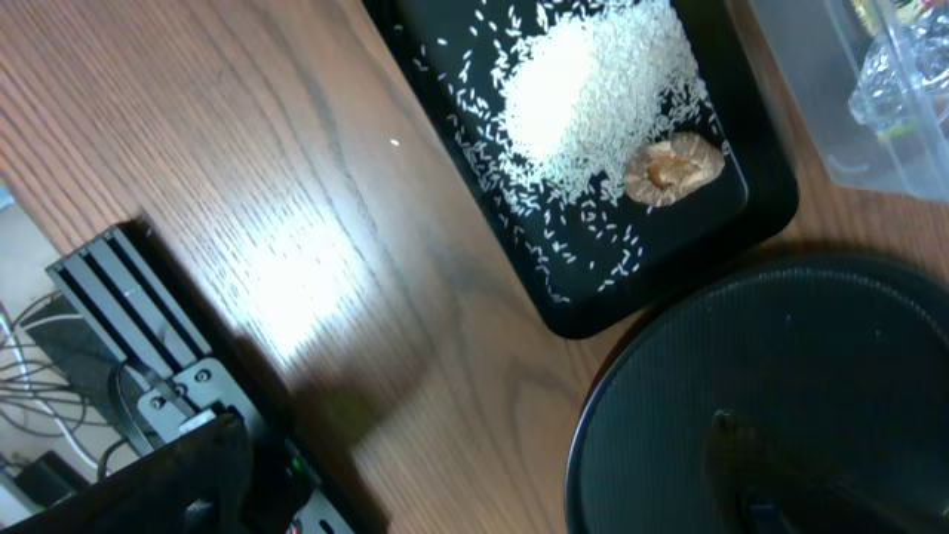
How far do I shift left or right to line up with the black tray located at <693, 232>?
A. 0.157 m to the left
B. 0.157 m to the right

B. 0.157 m to the right

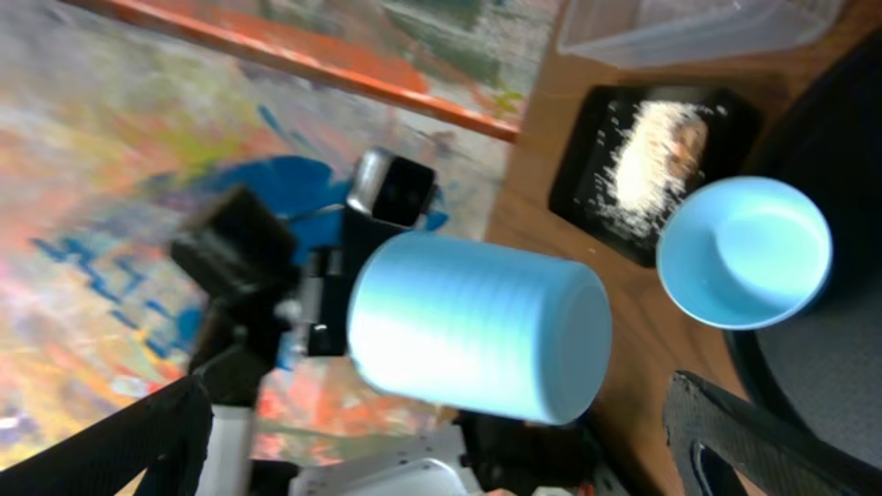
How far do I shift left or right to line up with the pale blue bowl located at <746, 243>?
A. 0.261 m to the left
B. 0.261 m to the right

B. 0.261 m to the right

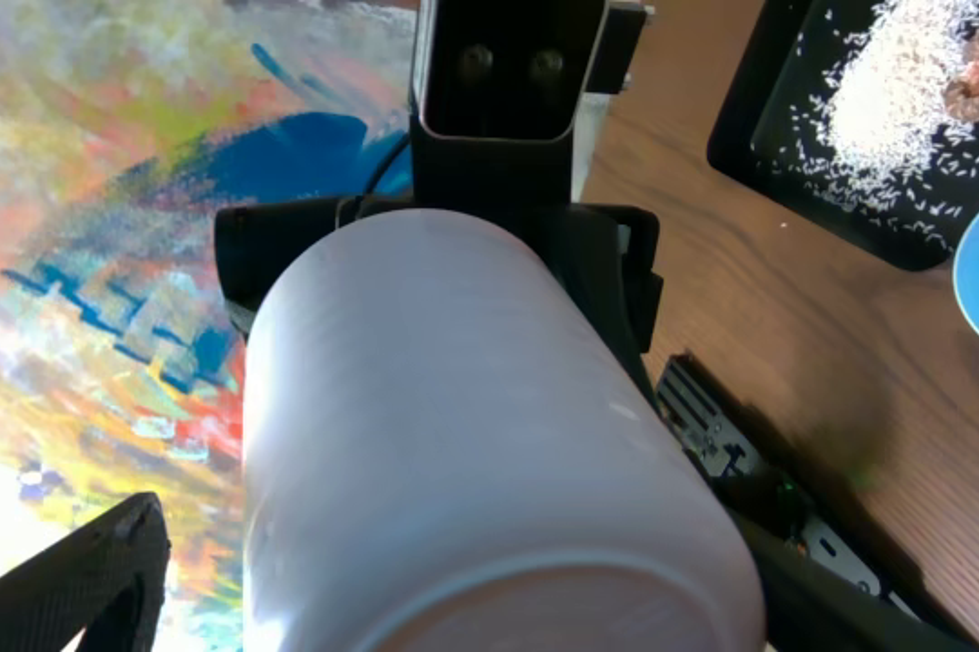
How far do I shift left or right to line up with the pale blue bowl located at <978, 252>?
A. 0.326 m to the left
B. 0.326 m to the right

B. 0.326 m to the right

